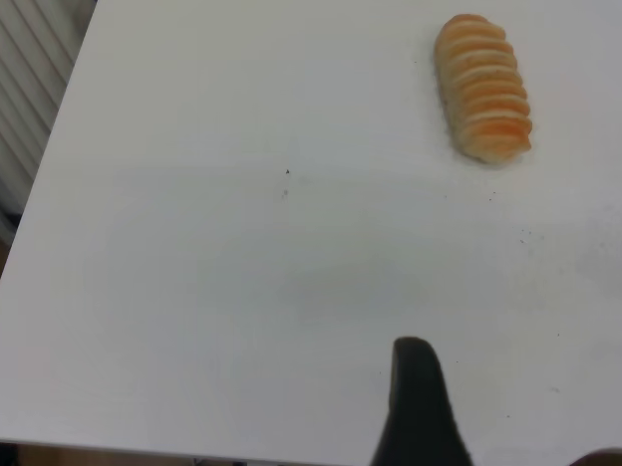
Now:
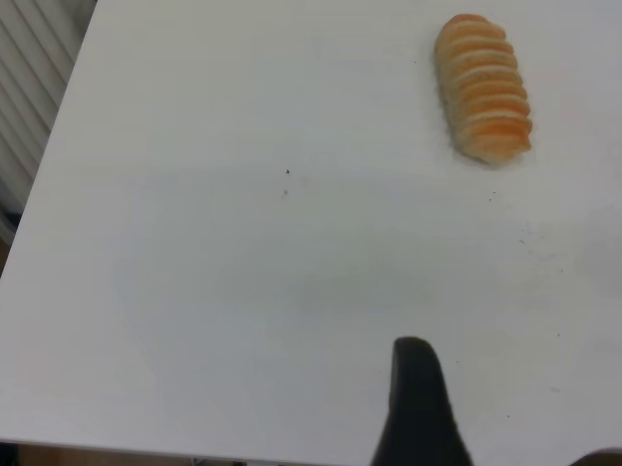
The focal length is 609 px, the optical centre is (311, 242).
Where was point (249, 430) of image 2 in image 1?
[248, 430]
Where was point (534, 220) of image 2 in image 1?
[534, 220]
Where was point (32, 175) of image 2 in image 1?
[32, 176]
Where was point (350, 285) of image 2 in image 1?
[349, 285]
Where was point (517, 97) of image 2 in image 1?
[517, 97]
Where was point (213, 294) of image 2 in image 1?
[213, 294]
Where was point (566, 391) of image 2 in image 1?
[566, 392]
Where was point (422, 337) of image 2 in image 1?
[421, 337]
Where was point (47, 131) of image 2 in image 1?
[47, 132]
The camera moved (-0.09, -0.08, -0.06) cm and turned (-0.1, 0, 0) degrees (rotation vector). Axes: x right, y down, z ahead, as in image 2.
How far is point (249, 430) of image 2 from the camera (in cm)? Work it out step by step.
In image 1: (248, 430)
Lens distortion: small
Without the rotation = (248, 430) rotated by (0.1, 0, 0) degrees = (248, 429)
Parallax in x = 248 − 249 = -1 px, too small to triangulate
Depth by eye ≈ 41.3 cm
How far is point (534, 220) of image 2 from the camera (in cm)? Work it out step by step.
In image 1: (534, 220)
Lens distortion: small
Without the rotation = (534, 220) rotated by (0.1, 0, 0) degrees = (534, 219)
Parallax in y = 219 − 220 = -1 px, too small to triangulate
Depth by eye ≈ 47.9 cm
